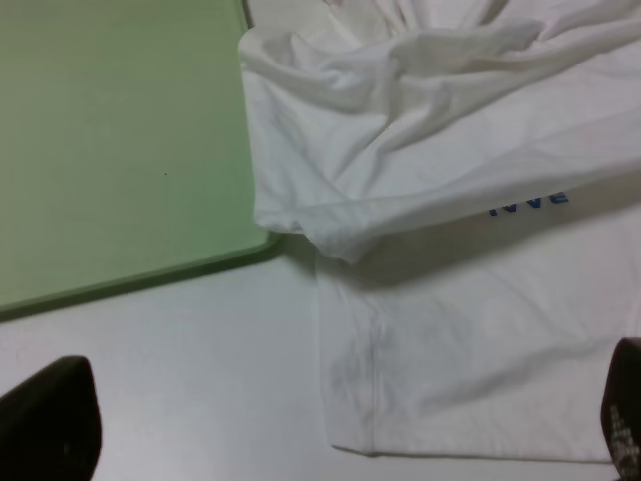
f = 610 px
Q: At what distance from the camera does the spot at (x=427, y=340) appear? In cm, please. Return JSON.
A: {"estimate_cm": 36.1}
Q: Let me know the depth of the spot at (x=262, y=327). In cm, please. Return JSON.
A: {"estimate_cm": 37.3}
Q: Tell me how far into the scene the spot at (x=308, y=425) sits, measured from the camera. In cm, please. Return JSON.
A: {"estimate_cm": 34.0}
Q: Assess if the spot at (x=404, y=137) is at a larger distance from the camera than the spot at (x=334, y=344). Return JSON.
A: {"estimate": true}
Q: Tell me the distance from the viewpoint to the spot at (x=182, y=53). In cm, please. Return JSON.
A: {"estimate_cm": 50.4}
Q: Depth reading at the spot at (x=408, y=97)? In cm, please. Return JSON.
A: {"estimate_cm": 45.8}
